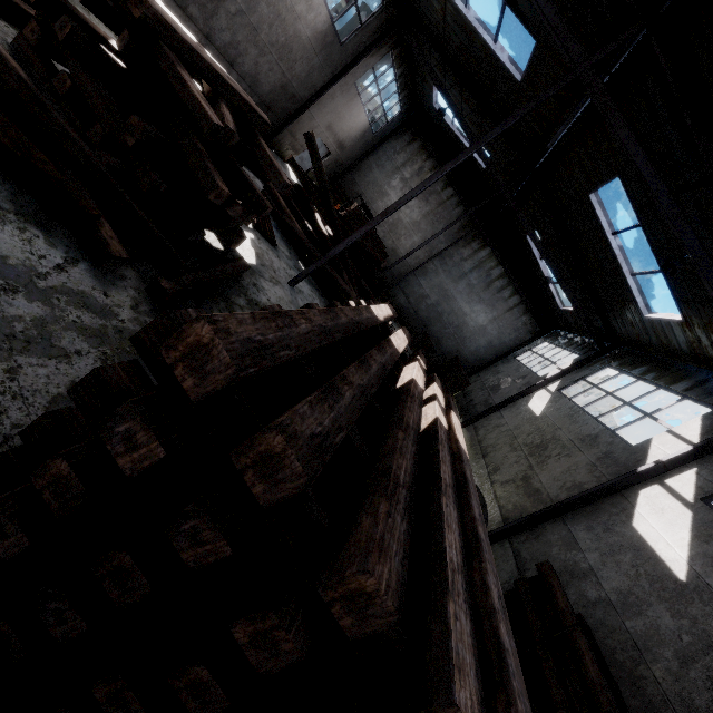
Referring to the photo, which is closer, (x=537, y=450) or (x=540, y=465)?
(x=540, y=465)

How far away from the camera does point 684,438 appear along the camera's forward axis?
8.20 meters

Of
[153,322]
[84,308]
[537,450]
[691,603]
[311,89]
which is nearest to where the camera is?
[153,322]

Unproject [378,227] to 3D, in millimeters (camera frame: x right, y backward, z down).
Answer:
(1443, -23672, -8544)

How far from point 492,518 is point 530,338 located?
16218 millimetres

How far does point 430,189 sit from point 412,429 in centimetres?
2309

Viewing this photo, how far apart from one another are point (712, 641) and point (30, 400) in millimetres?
8176

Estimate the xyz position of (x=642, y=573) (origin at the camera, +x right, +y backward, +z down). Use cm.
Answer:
(485, -605, 368)

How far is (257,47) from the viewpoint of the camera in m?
11.9

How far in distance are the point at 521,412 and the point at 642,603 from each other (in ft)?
29.9

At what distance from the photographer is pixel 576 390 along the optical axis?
128 ft

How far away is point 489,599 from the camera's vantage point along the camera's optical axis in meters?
2.23

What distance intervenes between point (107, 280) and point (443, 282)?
21.7m

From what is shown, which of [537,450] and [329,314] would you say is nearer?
[329,314]

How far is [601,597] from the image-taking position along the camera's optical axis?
609 cm

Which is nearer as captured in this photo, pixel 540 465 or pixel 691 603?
pixel 691 603

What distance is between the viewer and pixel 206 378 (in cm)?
126

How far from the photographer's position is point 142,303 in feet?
13.2

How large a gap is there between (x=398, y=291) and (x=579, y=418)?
14772 millimetres

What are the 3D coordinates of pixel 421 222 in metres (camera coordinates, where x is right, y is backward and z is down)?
(4.21, -23.05, -8.68)

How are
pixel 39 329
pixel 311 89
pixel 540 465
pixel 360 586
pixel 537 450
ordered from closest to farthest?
pixel 360 586
pixel 39 329
pixel 540 465
pixel 537 450
pixel 311 89

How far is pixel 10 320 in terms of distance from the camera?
2711 mm

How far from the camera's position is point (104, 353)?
10.7 ft
